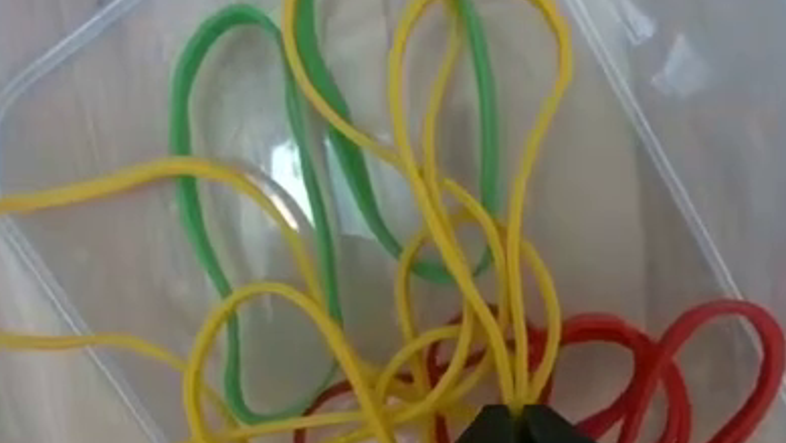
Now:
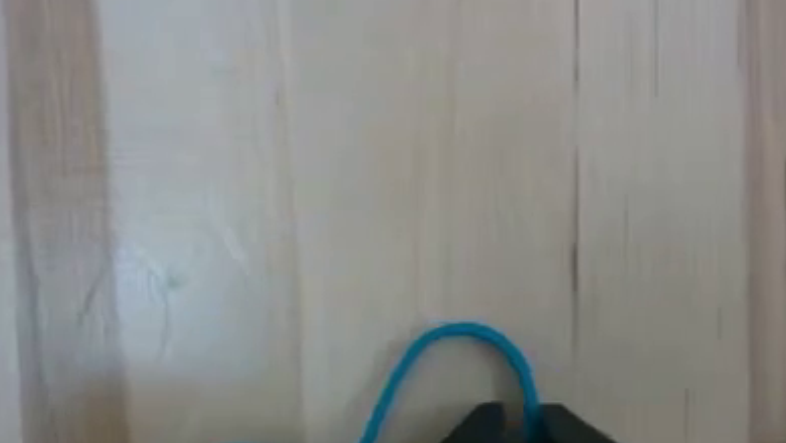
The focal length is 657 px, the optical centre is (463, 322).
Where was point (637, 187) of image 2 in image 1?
out of view
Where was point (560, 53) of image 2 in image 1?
out of view
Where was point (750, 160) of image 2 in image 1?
out of view
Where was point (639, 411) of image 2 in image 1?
out of view
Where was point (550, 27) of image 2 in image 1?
out of view
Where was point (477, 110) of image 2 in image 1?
out of view
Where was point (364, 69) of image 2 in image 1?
out of view
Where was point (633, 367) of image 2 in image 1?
out of view
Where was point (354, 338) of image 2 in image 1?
out of view
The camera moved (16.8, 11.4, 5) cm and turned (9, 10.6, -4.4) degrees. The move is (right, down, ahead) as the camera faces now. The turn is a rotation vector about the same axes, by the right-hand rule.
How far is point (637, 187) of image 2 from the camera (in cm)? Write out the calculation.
Same point in image 1: out of view, so can't triangulate
Estimated depth ≈ 10.2 cm
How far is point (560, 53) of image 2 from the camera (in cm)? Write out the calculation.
Same point in image 1: out of view, so can't triangulate
Estimated depth ≈ 10.0 cm
